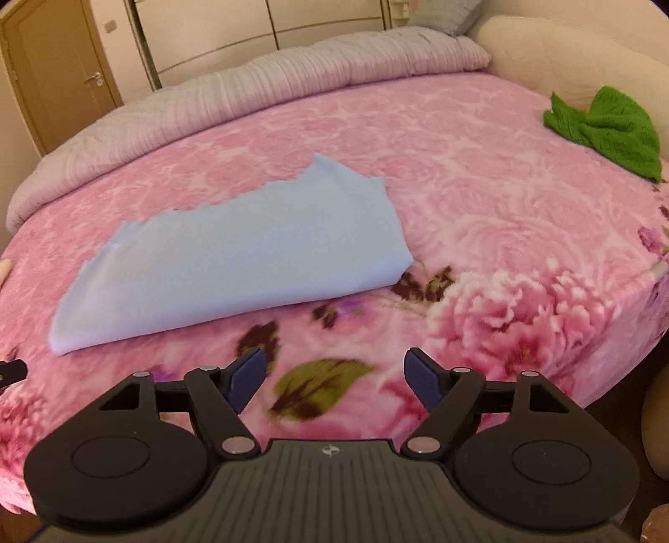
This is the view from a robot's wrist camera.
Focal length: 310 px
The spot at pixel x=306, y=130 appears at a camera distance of 22 inches.
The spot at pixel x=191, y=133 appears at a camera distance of 28 inches.
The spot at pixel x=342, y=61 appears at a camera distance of 27 inches.
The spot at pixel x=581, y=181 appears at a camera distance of 13 inches.
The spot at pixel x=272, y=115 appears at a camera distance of 27 inches.
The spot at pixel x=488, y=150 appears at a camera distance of 17 inches.
